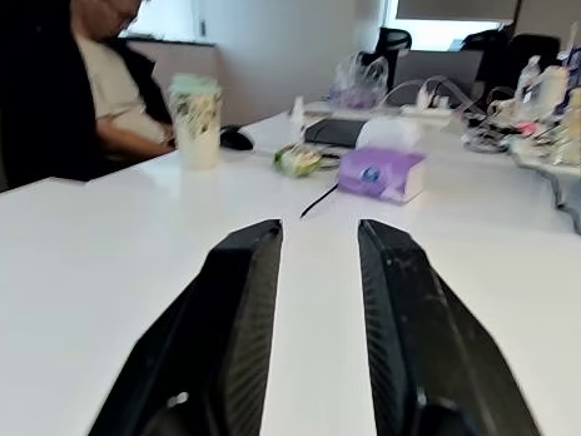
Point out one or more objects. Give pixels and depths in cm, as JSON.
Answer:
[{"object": "purple tissue box", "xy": [383, 172], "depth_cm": 56.1}, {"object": "cup", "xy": [194, 120], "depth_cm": 66.7}]

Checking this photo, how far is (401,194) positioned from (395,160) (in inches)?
2.06

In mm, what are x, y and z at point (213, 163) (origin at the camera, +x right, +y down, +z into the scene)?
(-142, -102, 726)

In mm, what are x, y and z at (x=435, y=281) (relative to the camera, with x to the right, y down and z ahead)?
(25, 11, 64)

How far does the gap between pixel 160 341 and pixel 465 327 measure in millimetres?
48

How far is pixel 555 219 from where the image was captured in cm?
49.6

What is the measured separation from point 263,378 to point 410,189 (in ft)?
1.754

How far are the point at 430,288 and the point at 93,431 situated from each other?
0.054 metres

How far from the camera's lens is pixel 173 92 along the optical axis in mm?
663

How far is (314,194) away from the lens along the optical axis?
1.975ft

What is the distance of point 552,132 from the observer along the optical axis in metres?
0.958

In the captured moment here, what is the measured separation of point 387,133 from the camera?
0.633m

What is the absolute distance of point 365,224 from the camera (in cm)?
8.7

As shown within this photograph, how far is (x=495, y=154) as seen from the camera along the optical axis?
33.58 inches

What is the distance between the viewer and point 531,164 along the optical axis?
2.509 ft
